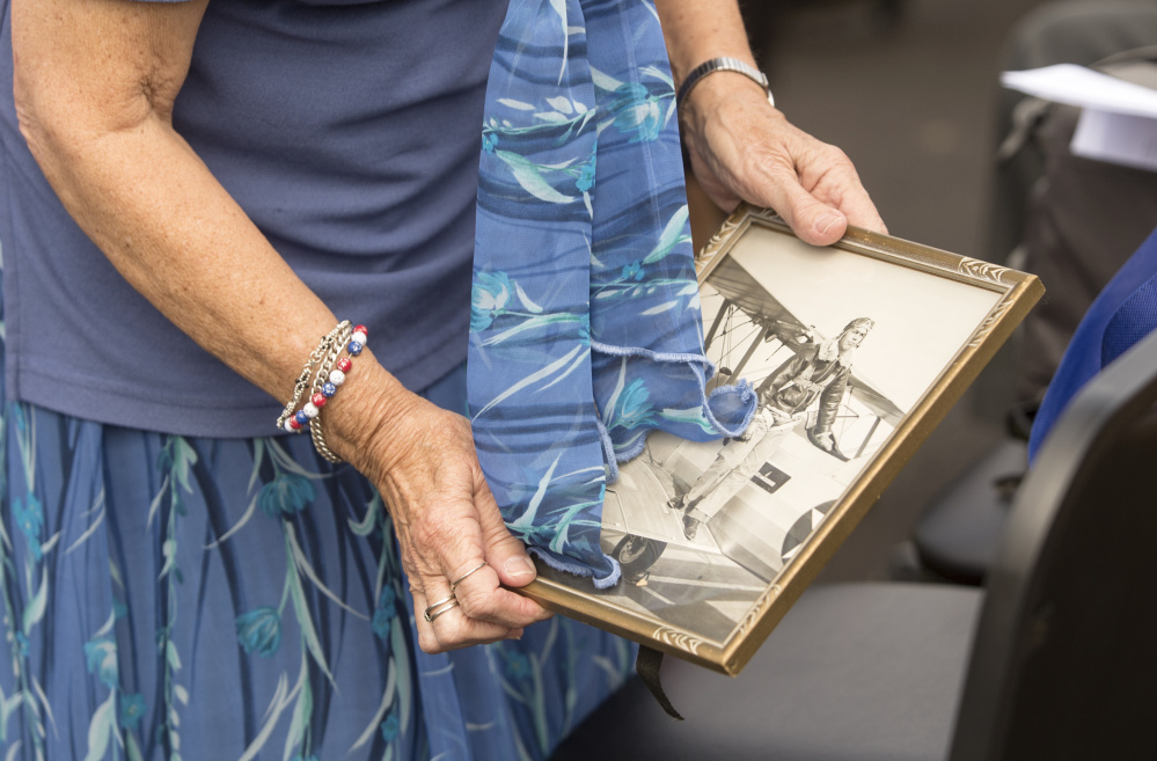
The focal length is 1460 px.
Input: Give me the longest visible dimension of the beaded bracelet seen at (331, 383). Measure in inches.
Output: about 2.6 inches
